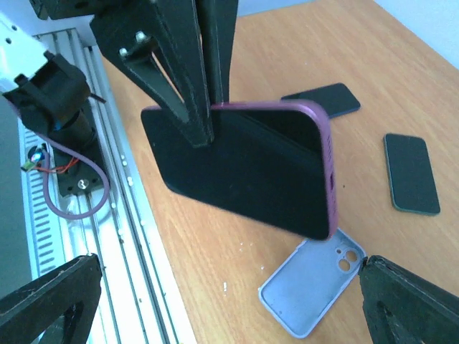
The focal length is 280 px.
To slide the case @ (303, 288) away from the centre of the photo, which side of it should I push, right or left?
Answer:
left
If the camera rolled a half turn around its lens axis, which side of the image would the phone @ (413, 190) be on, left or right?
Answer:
left
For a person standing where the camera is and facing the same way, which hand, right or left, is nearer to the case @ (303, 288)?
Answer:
right
